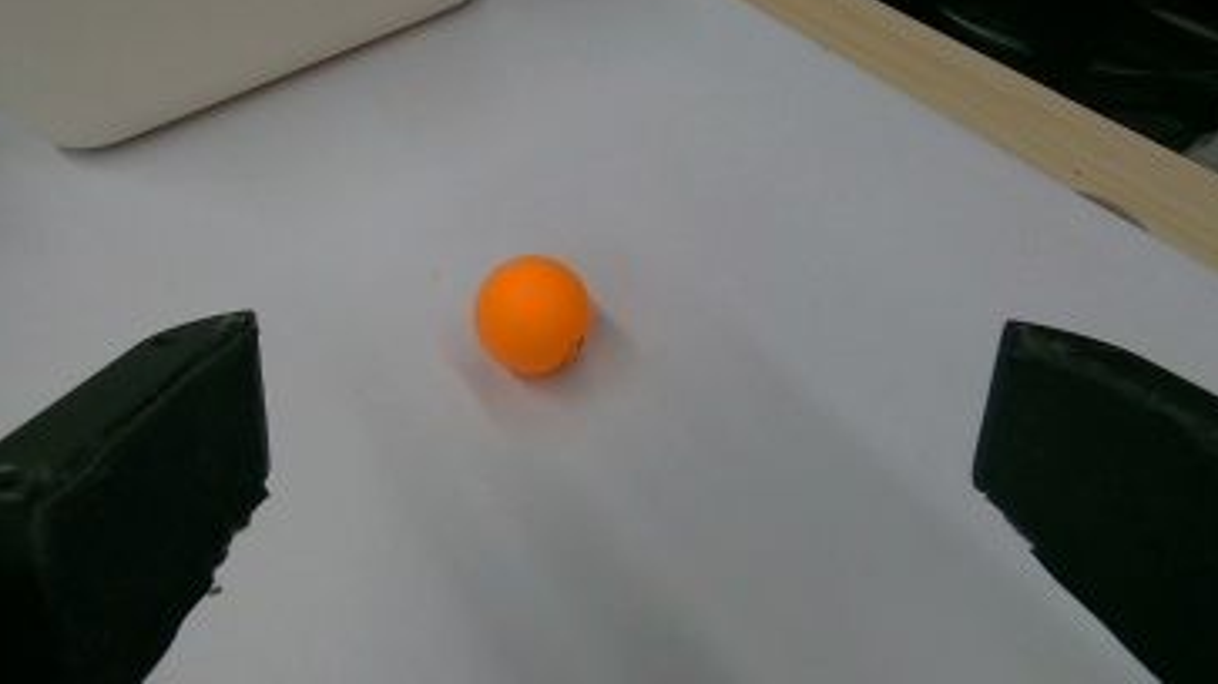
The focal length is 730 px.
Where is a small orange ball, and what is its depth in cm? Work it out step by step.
Position in the image: (535, 303)
Edge pixels: (531, 256), (531, 373)
Span in pixels = 373 - 256 = 117 px
True span: about 3.8 cm
Depth = focal length * true span / span in pixels = 730 * 3.8 / 117 = 23.7 cm
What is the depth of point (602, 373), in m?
0.256
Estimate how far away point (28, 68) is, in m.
0.285
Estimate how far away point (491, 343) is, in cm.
23.8
